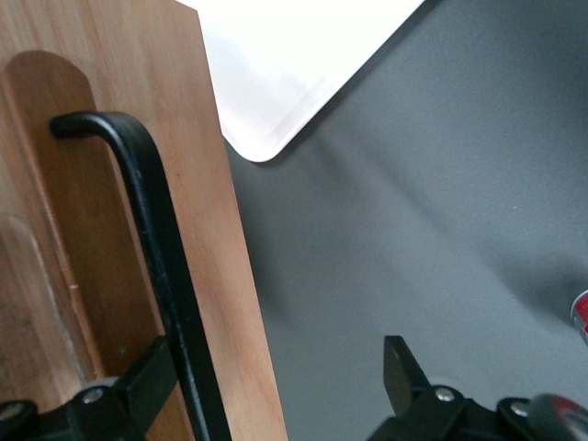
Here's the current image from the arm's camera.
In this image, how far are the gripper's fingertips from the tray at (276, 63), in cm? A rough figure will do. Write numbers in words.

twenty-eight centimetres

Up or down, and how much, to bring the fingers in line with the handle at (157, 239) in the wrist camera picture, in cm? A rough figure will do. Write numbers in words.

five centimetres up

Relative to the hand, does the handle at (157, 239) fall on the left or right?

left

